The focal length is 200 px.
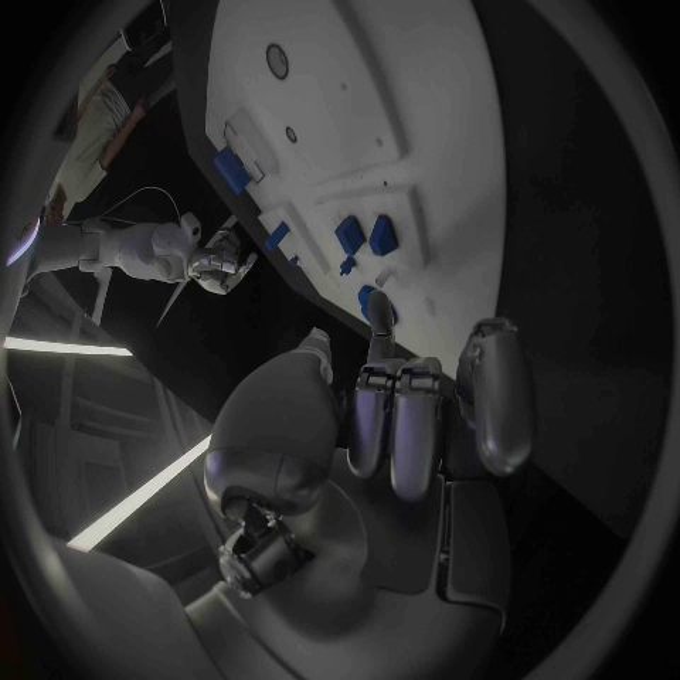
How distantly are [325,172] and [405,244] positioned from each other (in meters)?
0.08

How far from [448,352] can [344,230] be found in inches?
6.07

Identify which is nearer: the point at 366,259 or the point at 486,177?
the point at 486,177

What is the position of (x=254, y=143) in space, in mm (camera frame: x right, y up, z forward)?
(-96, 171, 154)

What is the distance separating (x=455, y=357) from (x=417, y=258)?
118mm

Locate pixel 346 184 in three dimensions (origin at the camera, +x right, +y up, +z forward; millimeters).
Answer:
(3, 101, 138)

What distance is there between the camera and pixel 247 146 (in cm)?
15.3

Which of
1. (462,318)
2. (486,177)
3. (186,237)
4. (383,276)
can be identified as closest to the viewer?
(486,177)

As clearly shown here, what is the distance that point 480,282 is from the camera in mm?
108

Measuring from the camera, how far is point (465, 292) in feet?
0.41

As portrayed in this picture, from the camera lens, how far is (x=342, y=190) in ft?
0.48

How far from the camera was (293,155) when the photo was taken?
0.14 metres

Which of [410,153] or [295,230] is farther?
[295,230]

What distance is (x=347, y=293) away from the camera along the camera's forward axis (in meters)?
0.33

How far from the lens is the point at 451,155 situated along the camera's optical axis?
6.8cm

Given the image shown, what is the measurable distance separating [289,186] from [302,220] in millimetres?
49

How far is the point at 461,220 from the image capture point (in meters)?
0.09

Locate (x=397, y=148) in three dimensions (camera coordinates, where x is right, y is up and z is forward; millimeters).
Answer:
(28, 80, 79)

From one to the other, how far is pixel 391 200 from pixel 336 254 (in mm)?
146

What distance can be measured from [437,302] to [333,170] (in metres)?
0.12

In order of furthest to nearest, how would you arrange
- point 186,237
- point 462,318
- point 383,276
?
point 186,237 > point 383,276 > point 462,318

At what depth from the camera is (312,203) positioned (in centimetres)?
19.6

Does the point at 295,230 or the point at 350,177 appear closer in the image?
the point at 350,177
